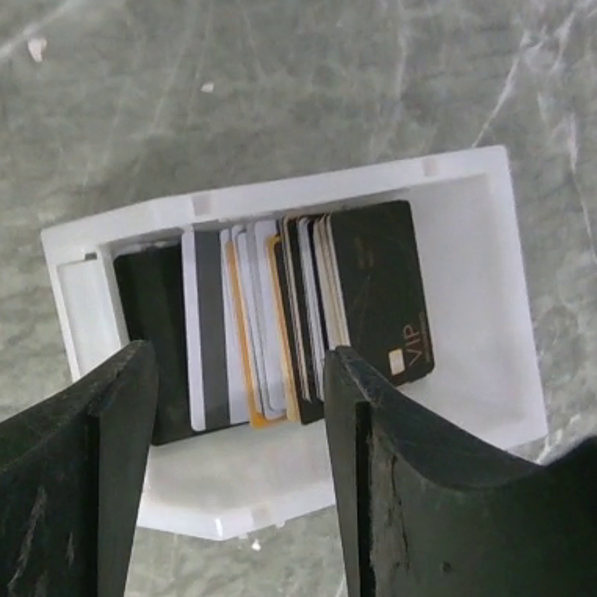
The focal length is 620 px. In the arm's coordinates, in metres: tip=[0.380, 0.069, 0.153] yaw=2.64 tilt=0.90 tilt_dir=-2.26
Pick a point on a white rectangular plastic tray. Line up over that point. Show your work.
White rectangular plastic tray: pixel (224, 484)
Where the gripper would land: (189, 319)
Error right in the image ≈ 0.009 m
Error up in the image ≈ -0.061 m
Image right, in the arm's axes = (cos(yaw), sin(yaw)) = (cos(2.64), sin(2.64)) = (-0.877, 0.481)
Image up, in the arm's axes = (-sin(yaw), cos(yaw)) = (-0.481, -0.877)
Move = error right × image right + error up × image up = 0.009 × (-0.877, 0.481) + (-0.061) × (-0.481, -0.877) = (0.021, 0.058) m
New position = tip + move = (0.380, 0.069) + (0.021, 0.058) = (0.401, 0.127) m
Distance to move = √(0.021² + 0.058²) = 0.062 m
Lined up already (within 0.02 m)? 0.062 ≥ 0.02, so no
